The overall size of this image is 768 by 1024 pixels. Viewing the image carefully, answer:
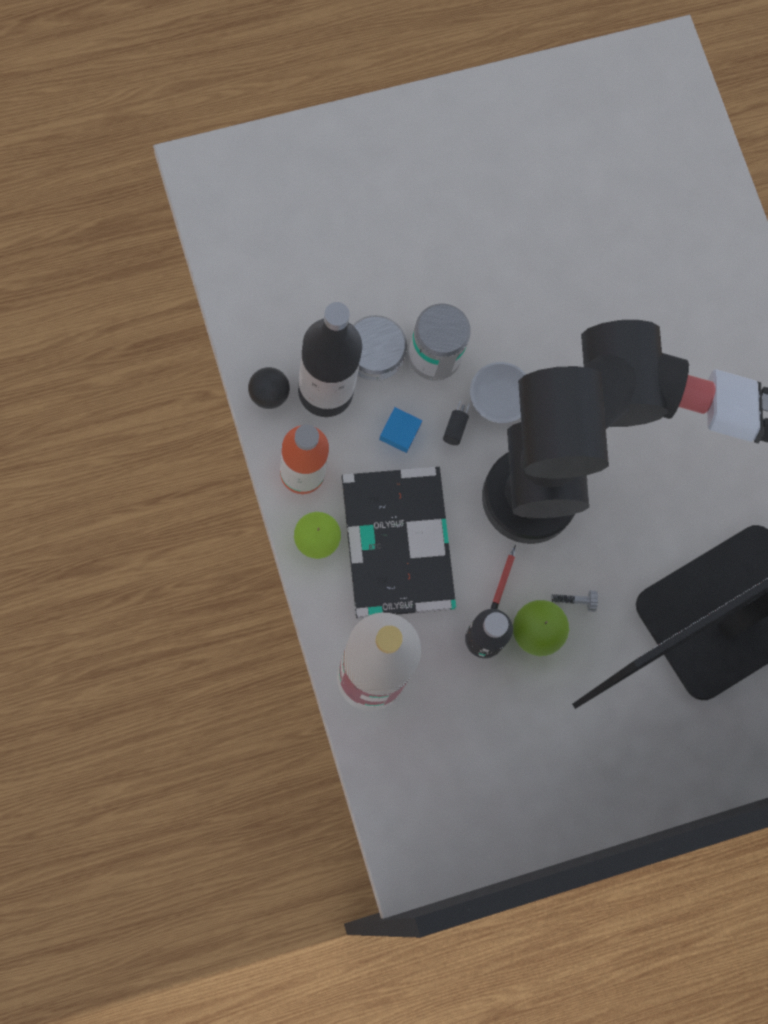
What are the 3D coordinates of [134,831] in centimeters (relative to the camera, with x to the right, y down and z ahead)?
(-42.4, 54.2, 290.7)

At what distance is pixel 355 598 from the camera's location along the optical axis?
89.00 inches

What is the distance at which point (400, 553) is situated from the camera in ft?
7.476

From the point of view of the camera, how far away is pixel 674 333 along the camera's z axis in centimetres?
239.9

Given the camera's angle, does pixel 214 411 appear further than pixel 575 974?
Yes

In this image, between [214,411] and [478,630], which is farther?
[214,411]

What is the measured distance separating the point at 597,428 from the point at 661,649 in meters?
0.283

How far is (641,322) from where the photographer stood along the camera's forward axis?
2.063 meters

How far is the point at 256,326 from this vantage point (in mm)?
2354

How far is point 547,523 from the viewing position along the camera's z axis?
2283mm

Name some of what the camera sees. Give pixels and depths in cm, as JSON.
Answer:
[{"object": "can", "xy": [380, 347], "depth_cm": 232.3}]

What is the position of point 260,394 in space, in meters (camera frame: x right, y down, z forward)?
(-0.164, -0.156, 2.279)

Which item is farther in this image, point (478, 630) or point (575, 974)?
point (575, 974)

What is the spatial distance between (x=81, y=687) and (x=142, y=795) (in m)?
0.215

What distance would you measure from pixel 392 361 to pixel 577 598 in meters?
0.405

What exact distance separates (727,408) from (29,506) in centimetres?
142.0

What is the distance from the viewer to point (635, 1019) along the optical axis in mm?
2898

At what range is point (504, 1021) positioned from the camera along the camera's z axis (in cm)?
288.1
